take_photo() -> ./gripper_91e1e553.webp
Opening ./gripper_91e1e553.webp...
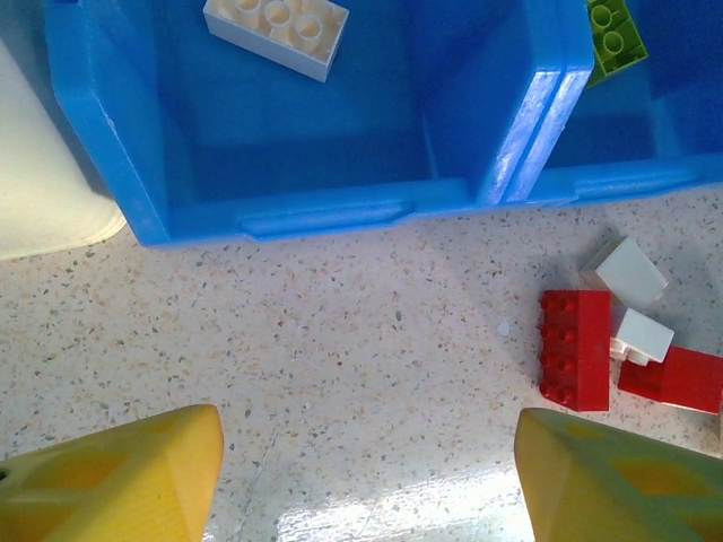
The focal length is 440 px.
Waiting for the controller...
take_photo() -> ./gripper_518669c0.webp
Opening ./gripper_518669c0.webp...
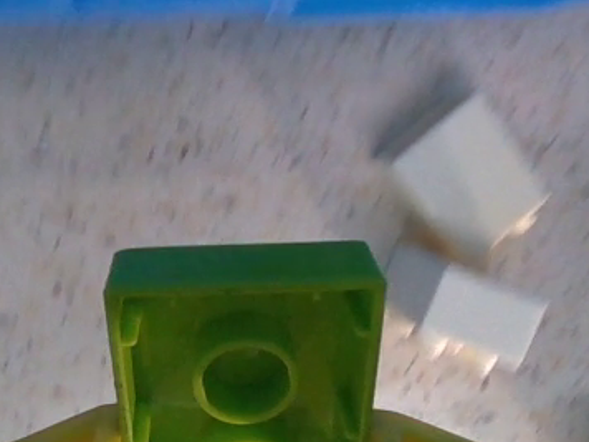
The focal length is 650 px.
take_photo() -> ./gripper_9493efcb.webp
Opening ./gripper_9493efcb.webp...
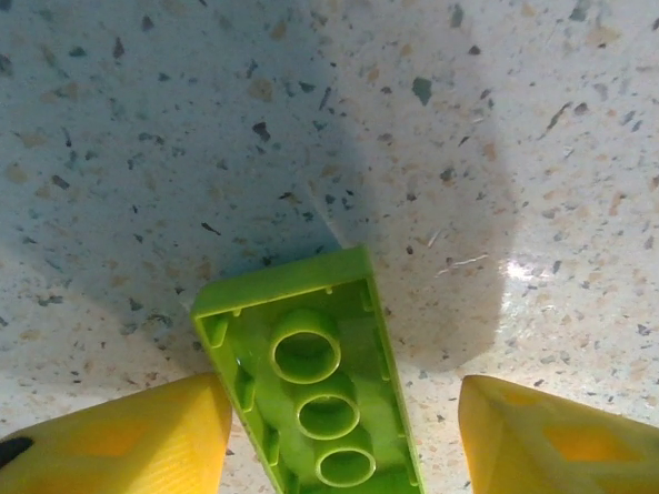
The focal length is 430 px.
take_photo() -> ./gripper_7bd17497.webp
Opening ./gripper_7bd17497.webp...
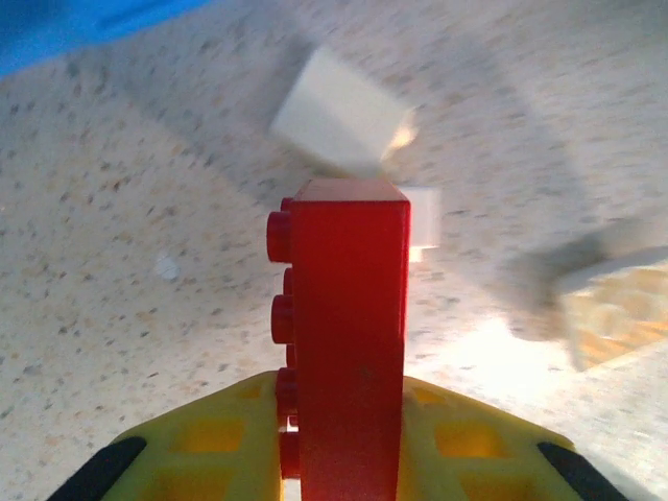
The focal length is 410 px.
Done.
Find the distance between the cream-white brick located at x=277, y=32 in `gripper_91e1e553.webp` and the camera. 21.3 cm
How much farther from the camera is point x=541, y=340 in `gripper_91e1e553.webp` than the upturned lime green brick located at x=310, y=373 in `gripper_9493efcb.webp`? 17.6 cm
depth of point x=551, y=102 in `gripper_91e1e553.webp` 15.2 cm
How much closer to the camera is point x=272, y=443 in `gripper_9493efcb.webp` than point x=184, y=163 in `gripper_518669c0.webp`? 8.4 cm
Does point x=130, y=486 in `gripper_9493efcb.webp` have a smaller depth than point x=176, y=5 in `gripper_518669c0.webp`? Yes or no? yes
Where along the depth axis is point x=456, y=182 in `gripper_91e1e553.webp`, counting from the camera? 19.2 cm
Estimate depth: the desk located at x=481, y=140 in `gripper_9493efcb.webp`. 7.5 cm
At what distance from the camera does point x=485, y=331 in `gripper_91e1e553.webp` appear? 25.2 cm
